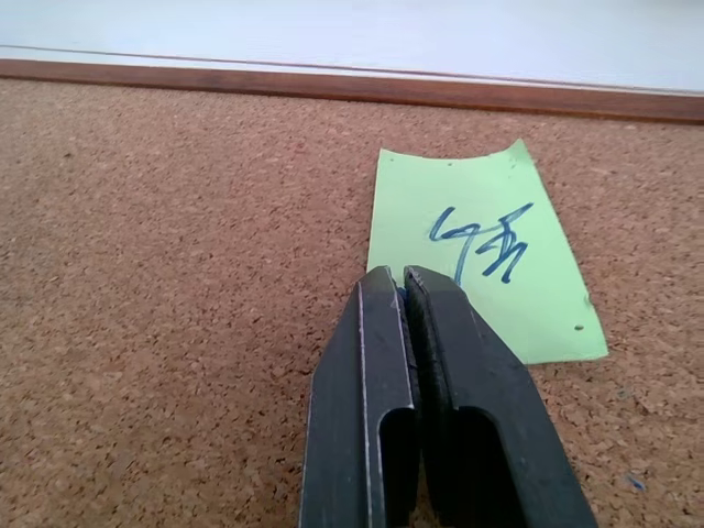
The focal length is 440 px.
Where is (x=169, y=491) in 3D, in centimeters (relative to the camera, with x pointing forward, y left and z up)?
(8.6, 3.6, -4.6)

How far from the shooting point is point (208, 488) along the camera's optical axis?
0.282 feet

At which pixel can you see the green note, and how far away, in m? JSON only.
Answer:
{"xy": [484, 251], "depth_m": 0.121}

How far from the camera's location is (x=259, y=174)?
15.5 centimetres

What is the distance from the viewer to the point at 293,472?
8.7 centimetres

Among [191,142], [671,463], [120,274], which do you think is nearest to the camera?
[671,463]

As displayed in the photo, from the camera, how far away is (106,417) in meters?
0.097

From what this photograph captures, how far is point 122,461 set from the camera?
9.1 centimetres

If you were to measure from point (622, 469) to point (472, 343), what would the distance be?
1.75 inches

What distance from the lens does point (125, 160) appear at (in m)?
0.168

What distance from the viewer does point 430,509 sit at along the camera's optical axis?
76 millimetres

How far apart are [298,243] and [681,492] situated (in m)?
0.104

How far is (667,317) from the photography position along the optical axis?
4.05 inches

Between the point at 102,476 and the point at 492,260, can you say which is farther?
the point at 492,260

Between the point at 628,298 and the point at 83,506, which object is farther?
the point at 628,298

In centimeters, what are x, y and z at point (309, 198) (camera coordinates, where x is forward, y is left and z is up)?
(14.4, 1.3, 2.1)

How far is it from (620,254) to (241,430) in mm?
107

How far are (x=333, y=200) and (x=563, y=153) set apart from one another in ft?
0.266
